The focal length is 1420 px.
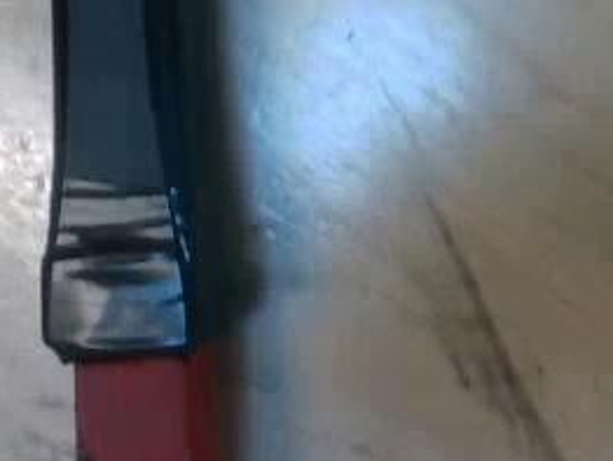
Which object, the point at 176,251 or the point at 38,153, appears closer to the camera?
the point at 176,251

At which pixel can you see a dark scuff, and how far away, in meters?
(492, 352), 0.250 meters

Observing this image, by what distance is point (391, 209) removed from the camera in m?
0.249

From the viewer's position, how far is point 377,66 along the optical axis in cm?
24.5

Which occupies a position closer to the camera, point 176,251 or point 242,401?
point 176,251

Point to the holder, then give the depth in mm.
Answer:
(129,141), 231 mm

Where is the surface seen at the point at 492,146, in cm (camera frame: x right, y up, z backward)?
(3.2, 1.5, -24.4)

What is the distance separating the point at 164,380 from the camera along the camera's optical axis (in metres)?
0.236

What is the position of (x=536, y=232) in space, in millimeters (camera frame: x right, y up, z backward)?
(40, 0, -245)

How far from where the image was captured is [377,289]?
0.825ft

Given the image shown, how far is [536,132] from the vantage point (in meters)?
0.242

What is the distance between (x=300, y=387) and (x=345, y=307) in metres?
0.017

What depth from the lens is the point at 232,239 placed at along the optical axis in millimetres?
254

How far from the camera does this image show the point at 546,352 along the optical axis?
24.8 cm

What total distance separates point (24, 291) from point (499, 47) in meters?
0.095

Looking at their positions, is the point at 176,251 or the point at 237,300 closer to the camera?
the point at 176,251

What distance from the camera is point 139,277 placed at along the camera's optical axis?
0.232 m

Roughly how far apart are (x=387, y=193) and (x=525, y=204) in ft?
0.079

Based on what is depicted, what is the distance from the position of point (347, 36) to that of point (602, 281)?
61 millimetres
